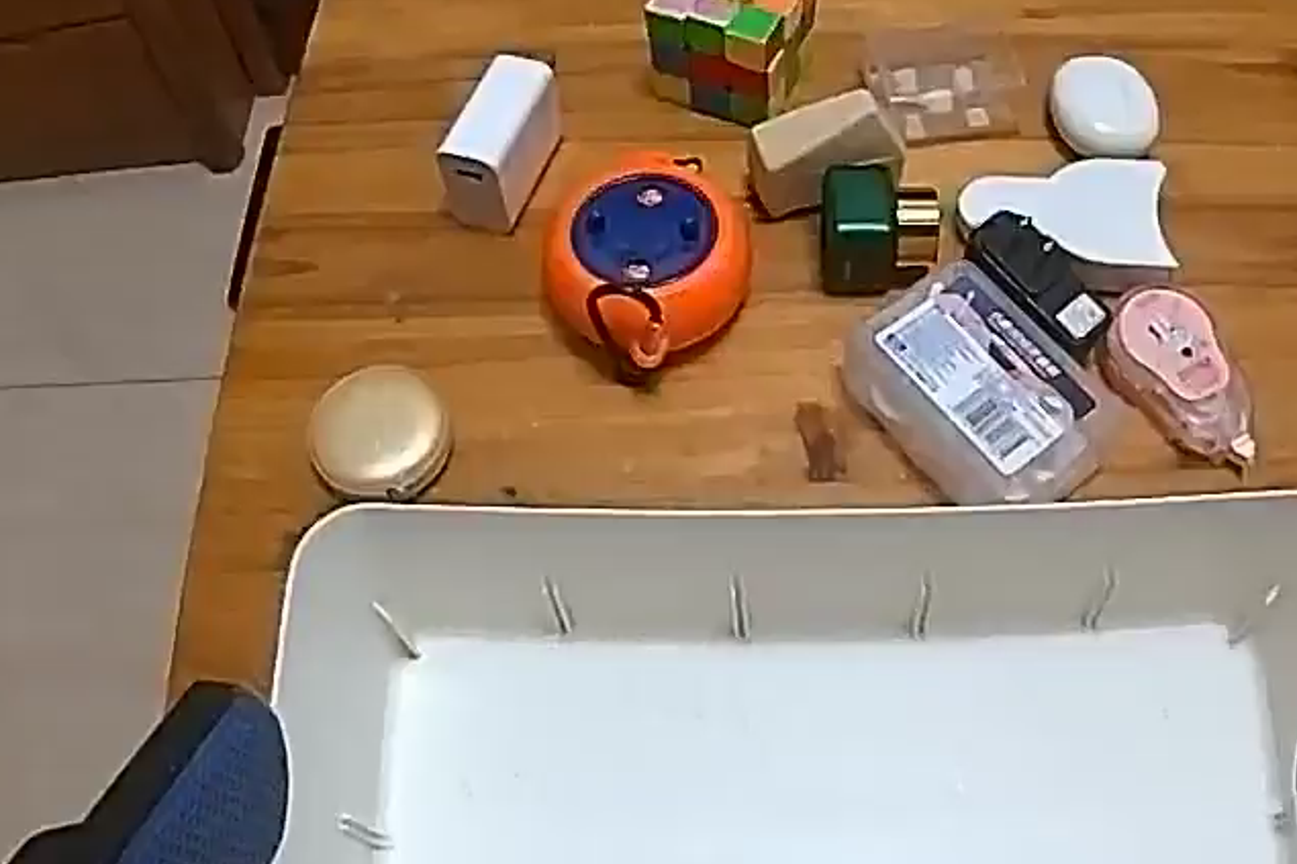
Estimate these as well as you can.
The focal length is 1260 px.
If the color cube @ column 736, row 11 were moved slightly rightward in the frame, would it get farther from the white charger in the image?
Answer: yes
Tearing strips off a print of this image starting at its bottom, which of the orange round toy or the color cube @ column 736, row 11 is torn away first?
Answer: the orange round toy
To shift the view from the white charger toward the color cube @ column 736, row 11, should the camera pan right or left?
Answer: right
Zoomed in at the top of this image and scrolling down, which of the color cube @ column 736, row 11 or the white charger comes into view first?
Answer: the color cube
